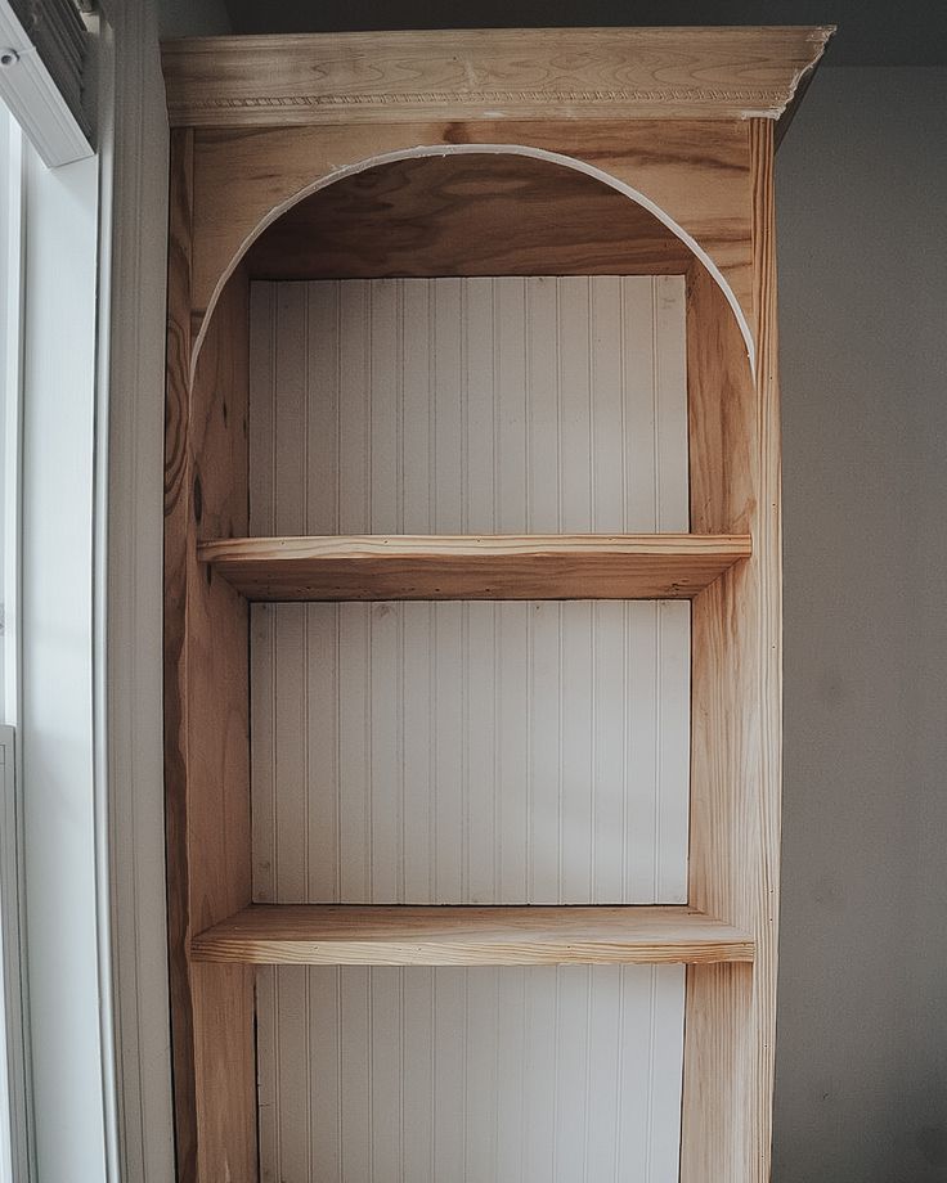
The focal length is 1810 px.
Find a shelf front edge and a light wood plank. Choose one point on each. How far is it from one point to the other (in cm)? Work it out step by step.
Shelf front edge: pixel (468, 935), depth: about 210.9 cm
Light wood plank: pixel (492, 72), depth: about 202.7 cm
Difference across the image: about 98.4 cm
Depth difference = 210.9 - 202.7 = 8.2 cm
Total distance = sqrt(difference across the image^2 + depth difference^2) = sqrt(98.4^2 + 8.2^2) = 98.7 cm
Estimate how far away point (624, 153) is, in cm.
206.1
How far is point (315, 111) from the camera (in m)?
2.050
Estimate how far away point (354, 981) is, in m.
2.397
